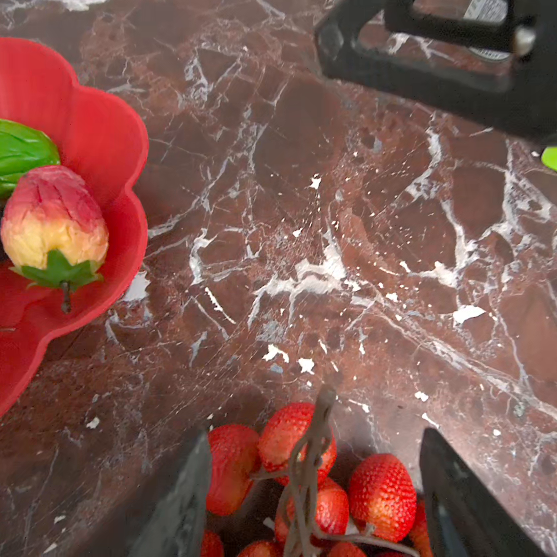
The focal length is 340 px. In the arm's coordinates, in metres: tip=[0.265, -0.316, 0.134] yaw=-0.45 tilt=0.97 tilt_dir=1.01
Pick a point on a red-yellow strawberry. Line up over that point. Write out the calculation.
Red-yellow strawberry: pixel (235, 460)
Where the gripper would land: (296, 450)
Offset right in the image ≈ -0.025 m
Offset up in the image ≈ -0.003 m
Image right, in the arm's axes = (cos(yaw), sin(yaw)) = (cos(-0.45), sin(-0.45)) = (0.900, -0.435)
Image up, in the arm's axes = (-sin(yaw), cos(yaw)) = (0.435, 0.900)
Move = offset right · image right + offset up · image up = -0.025 · (0.900, -0.435) + (-0.003) · (0.435, 0.900) = (-0.024, 0.008) m
Goal = tip + move = (0.265, -0.316) + (-0.024, 0.008) = (0.241, -0.308) m
Length of the move = √((-0.024)² + 0.008²) = 0.025 m
Lined up before the move (within 0.02 m)? 0.025 ≥ 0.02, so no
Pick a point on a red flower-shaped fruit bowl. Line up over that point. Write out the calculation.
Red flower-shaped fruit bowl: pixel (92, 125)
Where the gripper would land: (296, 450)
Offset right in the image ≈ -0.141 m
Offset up in the image ≈ 0.188 m
Image right, in the arm's axes = (cos(yaw), sin(yaw)) = (cos(-0.45), sin(-0.45)) = (0.900, -0.435)
Image up, in the arm's axes = (-sin(yaw), cos(yaw)) = (0.435, 0.900)
Move = offset right · image right + offset up · image up = -0.141 · (0.900, -0.435) + 0.188 · (0.435, 0.900) = (-0.045, 0.231) m
Goal = tip + move = (0.265, -0.316) + (-0.045, 0.231) = (0.220, -0.085) m
Length of the move = √((-0.045)² + 0.231²) = 0.235 m
Lined up before the move (within 0.02 m)? 0.235 ≥ 0.02, so no
